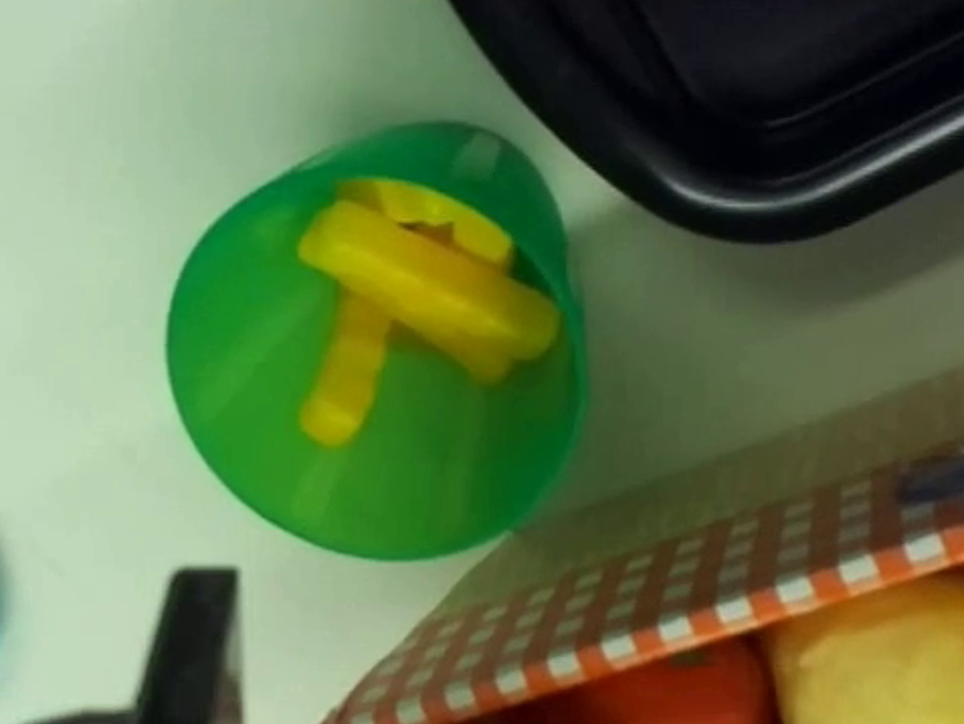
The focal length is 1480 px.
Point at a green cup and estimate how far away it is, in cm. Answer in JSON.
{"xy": [443, 472], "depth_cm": 30.7}
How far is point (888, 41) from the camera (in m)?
0.29
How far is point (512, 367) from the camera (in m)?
0.31
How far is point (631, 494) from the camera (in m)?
0.35
